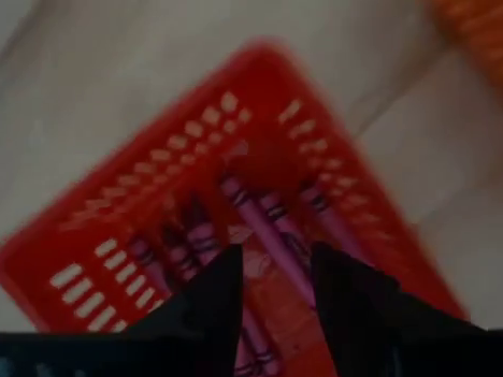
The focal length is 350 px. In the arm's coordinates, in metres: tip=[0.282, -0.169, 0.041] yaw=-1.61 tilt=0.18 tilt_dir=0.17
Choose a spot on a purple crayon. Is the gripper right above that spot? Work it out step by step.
Purple crayon: at (253, 215)
Going straight down, the gripper lands at: (277, 223)
Error right in the image ≈ -0.010 m
Error up in the image ≈ 0.004 m
Image right, in the arm's axes = (cos(yaw), sin(yaw)) = (cos(-1.61), sin(-1.61)) = (-0.039, -0.999)
Image up, in the arm's axes = (-sin(yaw), cos(yaw)) = (0.999, -0.039)
Move = error right * image right + error up * image up = -0.010 * (-0.039, -0.999) + 0.004 * (0.999, -0.039) = (0.004, 0.010) m
Goal = tip + move = (0.282, -0.169) + (0.004, 0.010) = (0.286, -0.159) m
Distance to move = sqrt(0.004^2 + 0.010^2) = 0.011 m
Lined up (within 0.02 m)? 0.011 < 0.02, so yes
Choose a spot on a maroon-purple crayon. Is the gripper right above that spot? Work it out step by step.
Maroon-purple crayon: at (272, 203)
Going straight down, the gripper lands at: (277, 223)
Error right in the image ≈ -0.002 m
Error up in the image ≈ 0.009 m
Image right, in the arm's axes = (cos(yaw), sin(yaw)) = (cos(-1.61), sin(-1.61)) = (-0.039, -0.999)
Image up, in the arm's axes = (-sin(yaw), cos(yaw)) = (0.999, -0.039)
Move = error right * image right + error up * image up = -0.002 * (-0.039, -0.999) + 0.009 * (0.999, -0.039) = (0.009, 0.002) m
Goal = tip + move = (0.282, -0.169) + (0.009, 0.002) = (0.291, -0.167) m
Distance to move = sqrt(0.009^2 + 0.002^2) = 0.009 m
Lined up (within 0.02 m)? 0.009 < 0.02, so yes
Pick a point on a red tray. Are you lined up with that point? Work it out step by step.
Red tray: at (52, 272)
Going straight down, the gripper lands at: (277, 223)
Error right in the image ≈ -0.081 m
Error up in the image ≈ -0.009 m
Image right, in the arm's axes = (cos(yaw), sin(yaw)) = (cos(-1.61), sin(-1.61)) = (-0.039, -0.999)
Image up, in the arm's axes = (-sin(yaw), cos(yaw)) = (0.999, -0.039)
Move = error right * image right + error up * image up = -0.081 * (-0.039, -0.999) + (-0.009) * (0.999, -0.039) = (-0.006, 0.081) m
Goal = tip + move = (0.282, -0.169) + (-0.006, 0.081) = (0.276, -0.088) m
Distance to move = sqrt((-0.006)^2 + 0.081^2) = 0.081 m
Lined up (within 0.02 m)? 0.081 >= 0.02, so no
